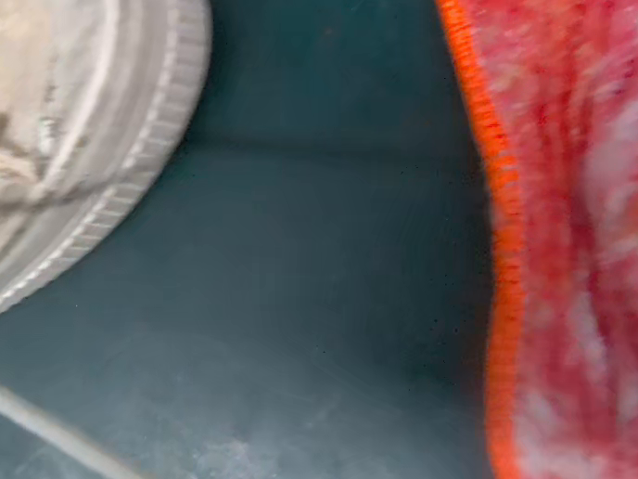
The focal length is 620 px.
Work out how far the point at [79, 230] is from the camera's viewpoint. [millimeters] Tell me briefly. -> Measured from the camera, the point at [79, 230] is 185 mm away.
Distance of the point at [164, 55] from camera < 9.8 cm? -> no
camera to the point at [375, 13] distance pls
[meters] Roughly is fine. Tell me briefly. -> The estimated depth of the point at [375, 13] from the camera is 0.20 m.
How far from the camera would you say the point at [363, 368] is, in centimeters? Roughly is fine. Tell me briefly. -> The depth of the point at [363, 368] is 20 cm.
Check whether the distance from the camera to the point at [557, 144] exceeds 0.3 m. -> no
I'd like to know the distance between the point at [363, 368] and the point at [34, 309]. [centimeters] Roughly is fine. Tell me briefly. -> The distance from the point at [363, 368] to the point at [34, 309] is 11 cm.
